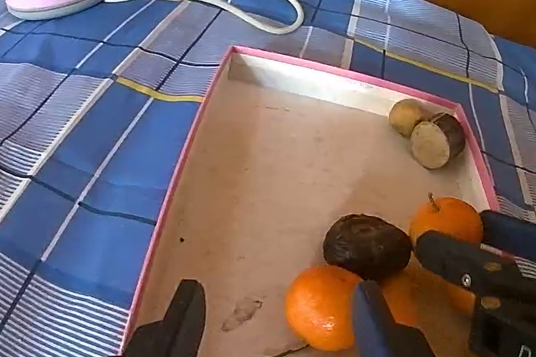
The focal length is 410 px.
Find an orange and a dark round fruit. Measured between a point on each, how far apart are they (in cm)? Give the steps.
Orange: pixel (318, 305), depth ≈ 15.8 cm
Dark round fruit: pixel (365, 246), depth ≈ 18.8 cm
Gap across the image ≈ 3.2 cm
Depth gap = 18.8 - 15.8 = 3.0 cm
Distance = √(gap across the image² + depth gap²) = √(3.2² + 3.0²) = 4.4 cm
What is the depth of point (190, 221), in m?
0.210
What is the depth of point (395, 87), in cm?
29.2
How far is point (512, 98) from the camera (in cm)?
37.2
